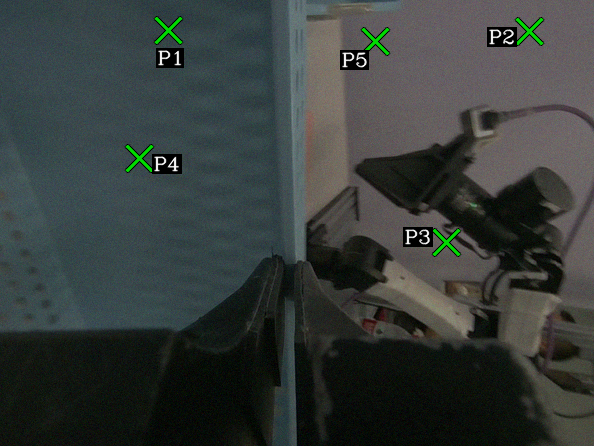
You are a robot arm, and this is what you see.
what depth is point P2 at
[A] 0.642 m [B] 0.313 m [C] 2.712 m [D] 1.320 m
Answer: A
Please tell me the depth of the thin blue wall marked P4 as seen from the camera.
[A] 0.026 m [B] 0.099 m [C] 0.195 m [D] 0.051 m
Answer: C
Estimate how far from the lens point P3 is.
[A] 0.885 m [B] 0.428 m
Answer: A
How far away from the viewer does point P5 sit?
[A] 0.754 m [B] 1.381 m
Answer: A
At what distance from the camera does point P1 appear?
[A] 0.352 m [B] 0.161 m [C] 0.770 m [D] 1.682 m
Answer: B
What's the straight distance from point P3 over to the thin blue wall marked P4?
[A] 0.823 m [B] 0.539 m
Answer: A
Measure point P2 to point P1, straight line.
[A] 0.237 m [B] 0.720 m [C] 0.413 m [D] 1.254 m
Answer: B
